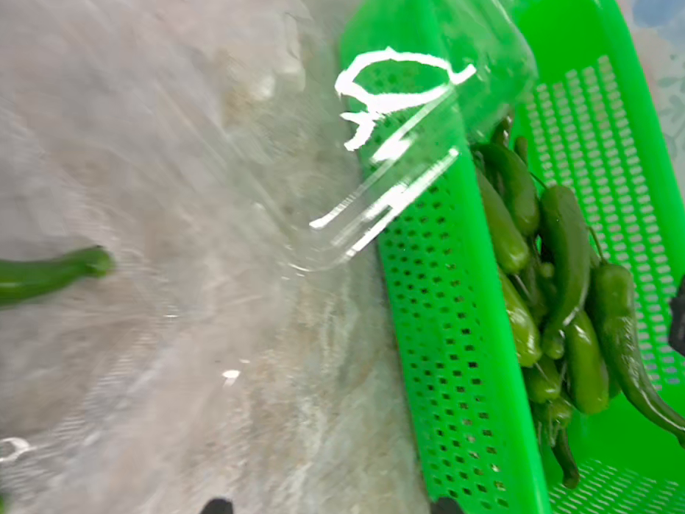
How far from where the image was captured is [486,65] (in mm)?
215

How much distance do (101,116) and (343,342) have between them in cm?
16.2

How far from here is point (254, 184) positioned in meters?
0.26

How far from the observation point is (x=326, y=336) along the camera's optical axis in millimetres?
272

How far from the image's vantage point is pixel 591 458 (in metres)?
0.38

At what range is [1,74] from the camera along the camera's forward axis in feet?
0.64

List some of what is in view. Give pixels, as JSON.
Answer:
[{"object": "clear punnet", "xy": [441, 38]}]

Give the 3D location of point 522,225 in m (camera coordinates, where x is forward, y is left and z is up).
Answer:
(0.300, -0.109, 0.018)

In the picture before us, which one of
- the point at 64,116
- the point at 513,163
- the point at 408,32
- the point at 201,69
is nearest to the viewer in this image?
the point at 64,116

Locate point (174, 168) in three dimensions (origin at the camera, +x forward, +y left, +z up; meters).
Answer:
(0.235, 0.081, 0.040)

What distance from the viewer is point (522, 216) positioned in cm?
30.1

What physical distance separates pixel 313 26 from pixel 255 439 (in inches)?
9.23

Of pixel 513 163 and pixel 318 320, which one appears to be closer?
pixel 318 320

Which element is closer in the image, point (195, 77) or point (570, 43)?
point (195, 77)

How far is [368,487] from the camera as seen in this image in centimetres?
26.9

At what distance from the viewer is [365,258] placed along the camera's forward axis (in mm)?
301

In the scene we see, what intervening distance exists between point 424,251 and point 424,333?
1.64 inches
